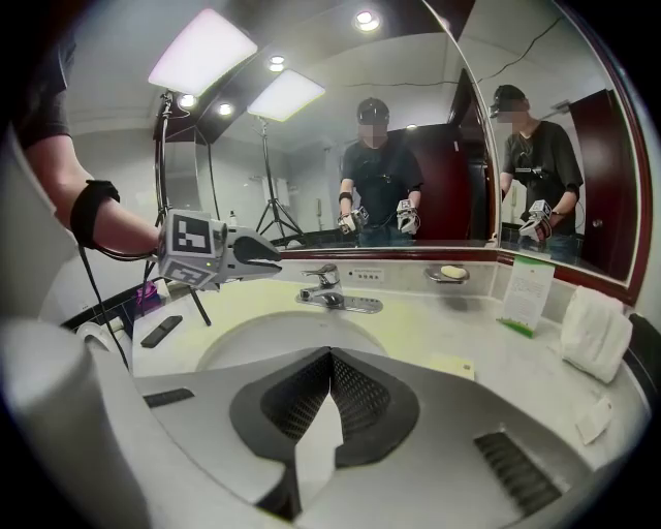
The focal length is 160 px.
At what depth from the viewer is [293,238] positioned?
1.975 m

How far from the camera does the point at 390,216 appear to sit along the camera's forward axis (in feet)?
3.282

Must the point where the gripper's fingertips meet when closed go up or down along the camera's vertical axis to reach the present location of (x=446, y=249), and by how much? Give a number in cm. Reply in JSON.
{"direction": "up", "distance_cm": 10.0}

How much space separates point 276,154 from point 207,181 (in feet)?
3.268

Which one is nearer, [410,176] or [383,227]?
[410,176]

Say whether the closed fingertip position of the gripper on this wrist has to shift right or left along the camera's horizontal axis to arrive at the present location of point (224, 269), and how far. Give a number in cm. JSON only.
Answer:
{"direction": "left", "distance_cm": 15.3}

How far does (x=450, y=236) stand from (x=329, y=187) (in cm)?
151.3

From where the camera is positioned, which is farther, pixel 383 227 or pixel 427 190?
pixel 427 190

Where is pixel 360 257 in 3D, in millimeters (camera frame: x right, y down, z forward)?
(83, -29, 460)

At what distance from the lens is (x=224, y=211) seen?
4.126 ft

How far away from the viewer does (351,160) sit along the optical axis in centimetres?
96.9

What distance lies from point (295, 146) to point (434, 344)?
2.465m

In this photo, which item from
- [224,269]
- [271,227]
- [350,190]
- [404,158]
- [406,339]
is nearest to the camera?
[224,269]

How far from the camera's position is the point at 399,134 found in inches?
46.96

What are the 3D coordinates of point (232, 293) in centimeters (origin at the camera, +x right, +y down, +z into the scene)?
(-42.9, 11.3, 59.7)

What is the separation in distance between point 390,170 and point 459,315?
94.7 cm

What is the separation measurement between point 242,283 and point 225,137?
1.600 m

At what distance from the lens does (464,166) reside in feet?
3.524

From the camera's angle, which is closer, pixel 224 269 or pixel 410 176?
pixel 224 269

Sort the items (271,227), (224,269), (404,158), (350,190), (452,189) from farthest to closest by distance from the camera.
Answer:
(271,227)
(452,189)
(350,190)
(404,158)
(224,269)

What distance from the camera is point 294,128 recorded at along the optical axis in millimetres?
1540

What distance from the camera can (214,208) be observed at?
3.884ft

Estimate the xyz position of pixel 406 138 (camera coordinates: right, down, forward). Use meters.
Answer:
(0.716, -1.259, 1.185)

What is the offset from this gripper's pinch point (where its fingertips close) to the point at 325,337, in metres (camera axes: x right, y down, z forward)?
(-0.009, 0.097, 0.212)

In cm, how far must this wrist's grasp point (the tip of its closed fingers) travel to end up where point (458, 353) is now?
26.4

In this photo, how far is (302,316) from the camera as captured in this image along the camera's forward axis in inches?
15.82

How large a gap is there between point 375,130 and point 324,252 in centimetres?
93.1
